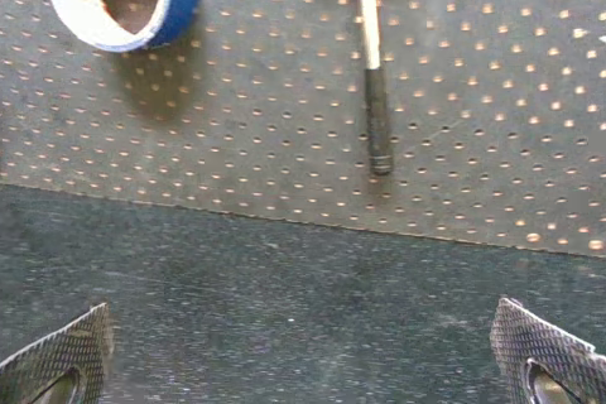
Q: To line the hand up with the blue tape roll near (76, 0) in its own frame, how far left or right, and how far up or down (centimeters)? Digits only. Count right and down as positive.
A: -17.4, -4.7
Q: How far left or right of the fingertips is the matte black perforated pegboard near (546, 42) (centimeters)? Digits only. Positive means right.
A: 17.0
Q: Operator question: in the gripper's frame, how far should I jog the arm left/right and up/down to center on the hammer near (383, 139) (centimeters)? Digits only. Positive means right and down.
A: 6.1, 5.8
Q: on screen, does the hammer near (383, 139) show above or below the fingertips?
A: above
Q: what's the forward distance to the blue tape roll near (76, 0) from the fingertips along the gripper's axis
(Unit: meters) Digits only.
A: 0.256
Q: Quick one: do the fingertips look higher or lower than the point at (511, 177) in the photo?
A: lower
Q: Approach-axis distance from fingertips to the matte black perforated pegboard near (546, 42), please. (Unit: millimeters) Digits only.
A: 237
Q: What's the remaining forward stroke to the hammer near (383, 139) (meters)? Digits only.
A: 0.245
